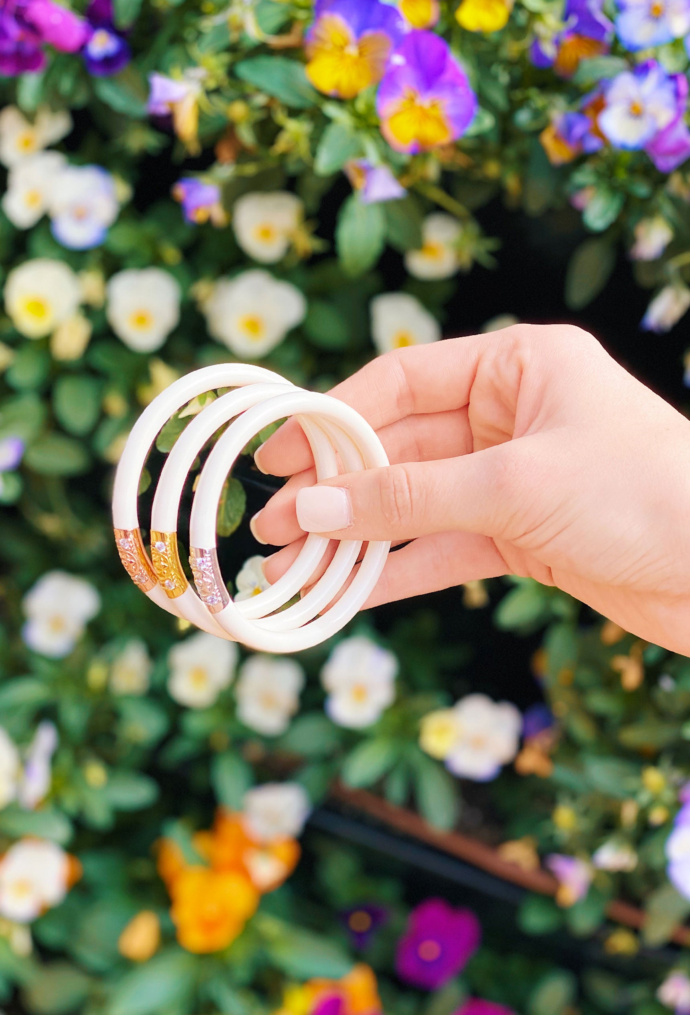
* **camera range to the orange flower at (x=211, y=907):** 55.7 centimetres
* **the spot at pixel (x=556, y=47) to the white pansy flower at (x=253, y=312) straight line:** 16.8 centimetres
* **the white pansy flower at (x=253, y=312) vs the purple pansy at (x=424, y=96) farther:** the white pansy flower
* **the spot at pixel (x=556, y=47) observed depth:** 43.6 centimetres
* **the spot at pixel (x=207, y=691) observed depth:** 57.9 centimetres
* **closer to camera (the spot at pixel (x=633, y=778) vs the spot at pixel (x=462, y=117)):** the spot at pixel (x=462, y=117)
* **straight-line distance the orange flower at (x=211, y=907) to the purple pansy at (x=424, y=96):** 37.7 centimetres
